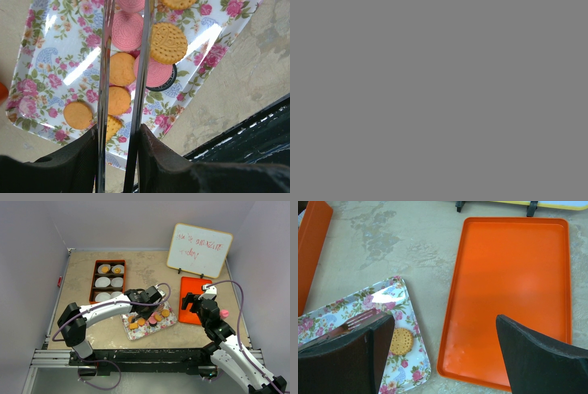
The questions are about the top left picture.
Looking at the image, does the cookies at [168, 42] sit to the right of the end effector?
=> Yes
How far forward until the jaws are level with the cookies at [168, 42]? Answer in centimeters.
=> 8.4
